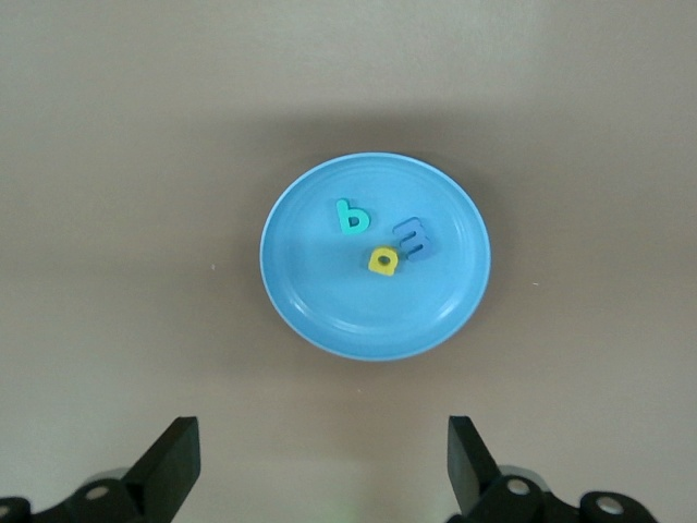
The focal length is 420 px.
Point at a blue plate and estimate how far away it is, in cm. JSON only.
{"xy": [359, 313], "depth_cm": 40.5}
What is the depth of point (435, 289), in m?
0.39
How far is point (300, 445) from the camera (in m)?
0.50
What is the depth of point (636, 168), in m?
0.34
